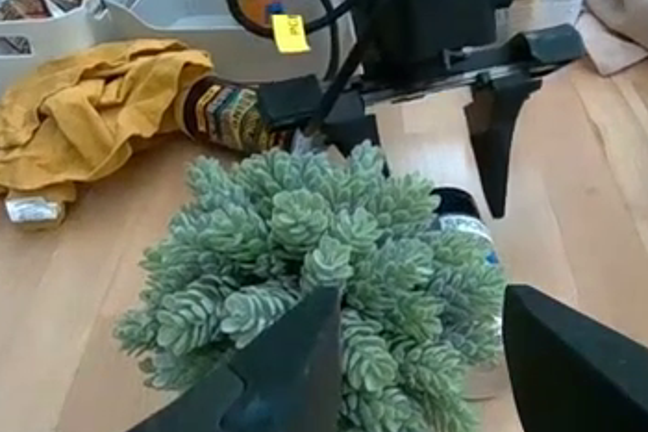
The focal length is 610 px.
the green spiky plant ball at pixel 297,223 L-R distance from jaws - 3 cm to the left
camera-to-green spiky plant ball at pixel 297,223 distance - 20 cm
